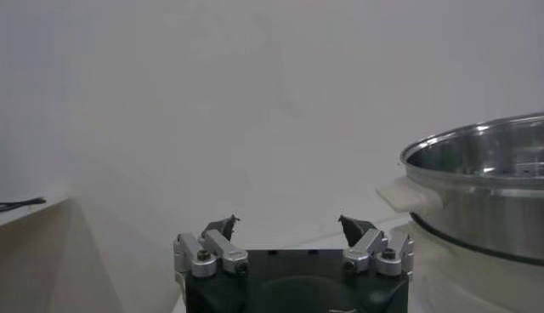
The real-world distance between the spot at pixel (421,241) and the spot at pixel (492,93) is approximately 52.0 centimeters.
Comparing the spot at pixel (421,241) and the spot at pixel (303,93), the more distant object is the spot at pixel (303,93).
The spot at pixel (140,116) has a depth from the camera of 62.7 centimeters.
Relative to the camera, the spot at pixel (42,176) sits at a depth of 64.7 centimeters.
